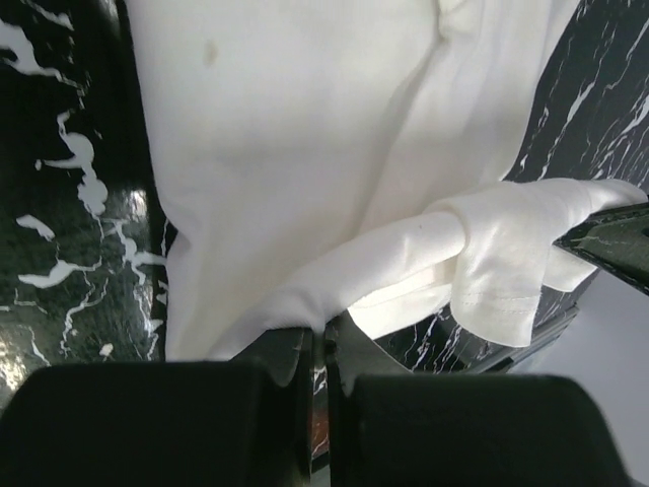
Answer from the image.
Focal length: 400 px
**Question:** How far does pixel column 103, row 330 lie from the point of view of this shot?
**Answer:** 0.164 m

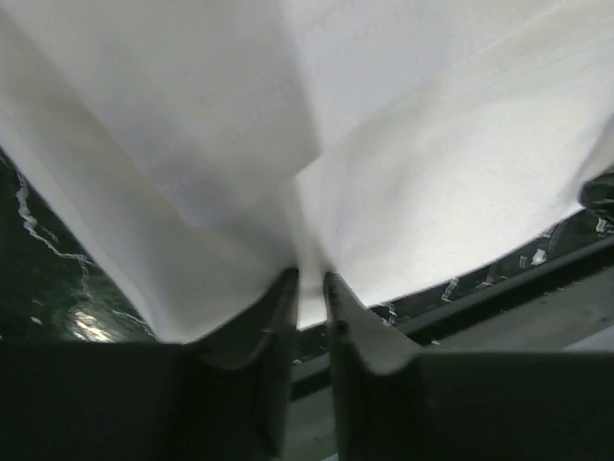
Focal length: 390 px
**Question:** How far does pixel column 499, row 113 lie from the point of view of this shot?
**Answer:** 0.141 m

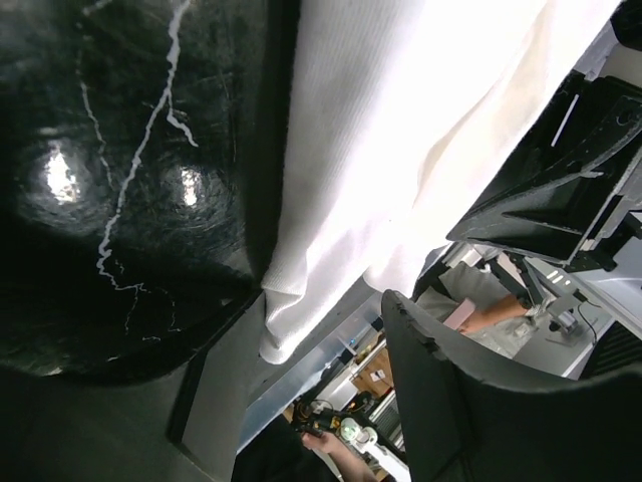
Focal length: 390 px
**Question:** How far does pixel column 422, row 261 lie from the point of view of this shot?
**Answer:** 0.233 m

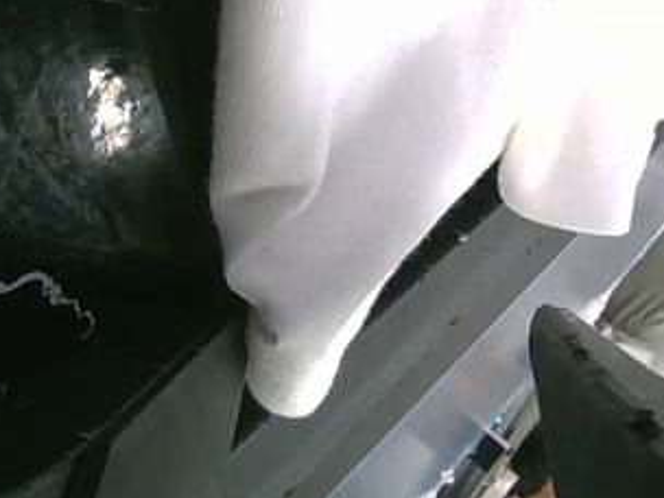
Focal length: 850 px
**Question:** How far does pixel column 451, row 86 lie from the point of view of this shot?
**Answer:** 0.126 m

